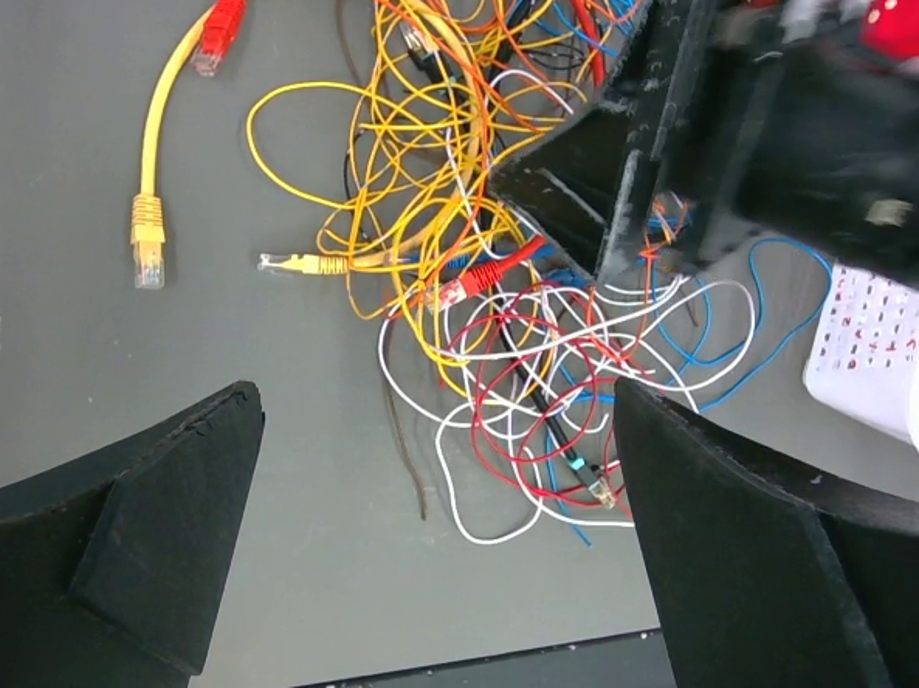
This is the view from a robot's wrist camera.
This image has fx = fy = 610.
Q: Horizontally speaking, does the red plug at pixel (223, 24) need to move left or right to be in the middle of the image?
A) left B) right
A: B) right
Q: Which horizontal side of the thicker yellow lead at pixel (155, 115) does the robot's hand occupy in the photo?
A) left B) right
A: B) right
